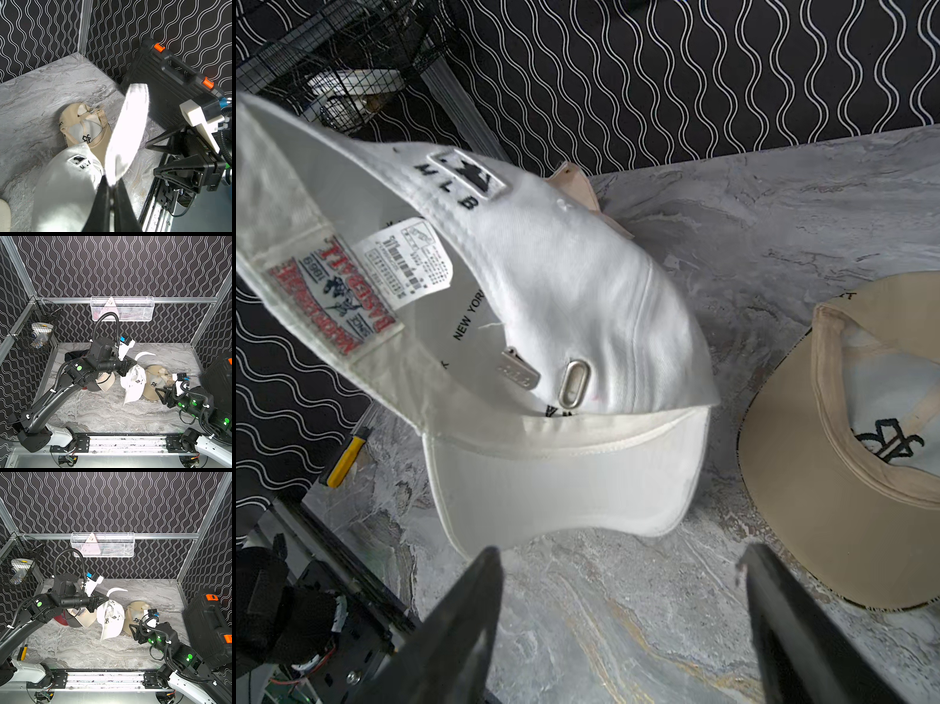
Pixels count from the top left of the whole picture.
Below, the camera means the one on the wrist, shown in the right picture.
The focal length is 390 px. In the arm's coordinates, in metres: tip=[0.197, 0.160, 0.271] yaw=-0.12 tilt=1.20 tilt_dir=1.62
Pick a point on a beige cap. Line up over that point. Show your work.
Beige cap: at (873, 519)
Where the gripper would land: (777, 659)
Offset right in the picture ≈ 0.089 m
Offset up in the picture ≈ 0.078 m
Picture right, in the arm's axes = (cos(yaw), sin(yaw)) = (cos(-0.12), sin(-0.12)) = (0.993, -0.120)
Picture up, in the arm's axes = (-sin(yaw), cos(yaw)) = (0.120, 0.993)
Move = offset right × picture right + offset up × picture up = 0.089 × (0.993, -0.120) + 0.078 × (0.120, 0.993) = (0.098, 0.067) m
Goal = tip + move = (0.197, 0.160) + (0.098, 0.067) = (0.295, 0.227) m
Length of the move = √(0.098² + 0.067²) = 0.119 m
Lined up before the move (within 0.02 m)? 0.119 ≥ 0.02, so no
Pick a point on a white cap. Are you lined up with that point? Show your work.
White cap: at (570, 261)
Where the gripper would land: (777, 659)
Offset right in the picture ≈ -0.033 m
Offset up in the picture ≈ 0.126 m
Picture right, in the arm's axes = (cos(yaw), sin(yaw)) = (cos(-0.12), sin(-0.12)) = (0.993, -0.120)
Picture up, in the arm's axes = (-sin(yaw), cos(yaw)) = (0.120, 0.993)
Move = offset right × picture right + offset up × picture up = -0.033 × (0.993, -0.120) + 0.126 × (0.120, 0.993) = (-0.018, 0.129) m
Goal = tip + move = (0.197, 0.160) + (-0.018, 0.129) = (0.179, 0.289) m
Length of the move = √((-0.018)² + 0.129²) = 0.130 m
Lined up (within 0.02 m)? 0.130 ≥ 0.02, so no
